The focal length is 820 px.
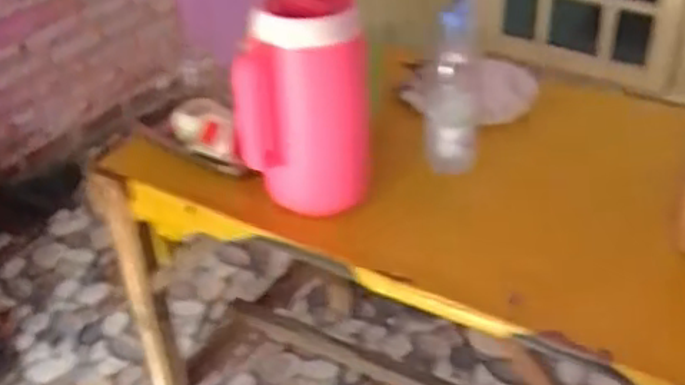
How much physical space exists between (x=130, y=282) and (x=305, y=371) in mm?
662

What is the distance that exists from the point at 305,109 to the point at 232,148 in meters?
0.156

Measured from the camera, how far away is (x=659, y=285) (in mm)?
1057

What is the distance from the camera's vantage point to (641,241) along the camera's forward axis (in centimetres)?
108.9

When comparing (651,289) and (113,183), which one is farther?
(113,183)

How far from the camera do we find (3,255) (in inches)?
91.48

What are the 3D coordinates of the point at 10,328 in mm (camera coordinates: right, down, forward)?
(-838, 343, 2045)

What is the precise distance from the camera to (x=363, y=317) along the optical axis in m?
2.034

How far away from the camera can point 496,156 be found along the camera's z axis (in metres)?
1.178

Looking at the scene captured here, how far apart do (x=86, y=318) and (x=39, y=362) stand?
0.160 metres

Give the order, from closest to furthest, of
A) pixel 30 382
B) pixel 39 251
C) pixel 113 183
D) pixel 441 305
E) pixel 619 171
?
pixel 441 305 → pixel 619 171 → pixel 113 183 → pixel 30 382 → pixel 39 251

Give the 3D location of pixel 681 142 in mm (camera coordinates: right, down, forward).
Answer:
(431, -64, 1045)

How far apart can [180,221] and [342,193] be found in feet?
0.821

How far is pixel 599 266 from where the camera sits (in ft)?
3.656

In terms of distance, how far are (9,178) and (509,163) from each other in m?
1.679

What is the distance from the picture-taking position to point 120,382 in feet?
6.261

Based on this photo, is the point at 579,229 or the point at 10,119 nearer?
the point at 579,229

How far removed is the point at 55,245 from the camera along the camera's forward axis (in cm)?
232.3

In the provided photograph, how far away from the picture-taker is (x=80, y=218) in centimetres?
235.1

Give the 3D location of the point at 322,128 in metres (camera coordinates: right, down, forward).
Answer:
(-0.025, -0.081, 1.026)

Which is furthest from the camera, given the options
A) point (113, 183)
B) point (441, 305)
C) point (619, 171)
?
point (113, 183)

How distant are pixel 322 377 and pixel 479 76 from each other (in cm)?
95.0
